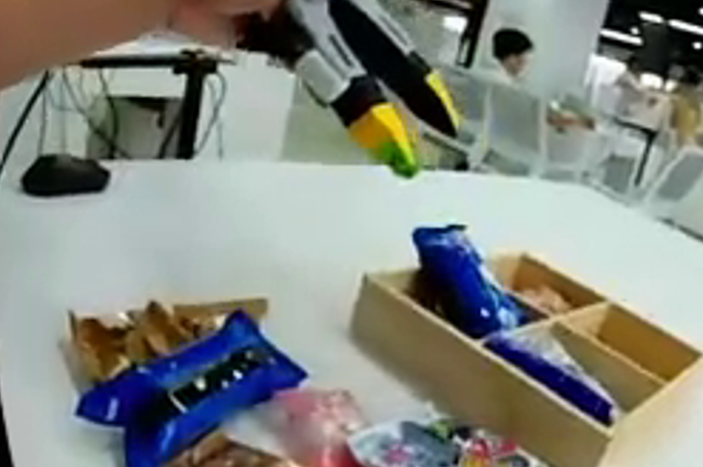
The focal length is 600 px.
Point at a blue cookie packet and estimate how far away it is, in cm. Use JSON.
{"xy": [175, 400], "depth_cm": 25.7}
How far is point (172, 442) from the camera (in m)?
0.25
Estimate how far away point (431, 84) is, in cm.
39.1
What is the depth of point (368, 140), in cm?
34.3
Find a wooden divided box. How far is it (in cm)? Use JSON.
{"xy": [505, 408], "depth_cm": 34.5}
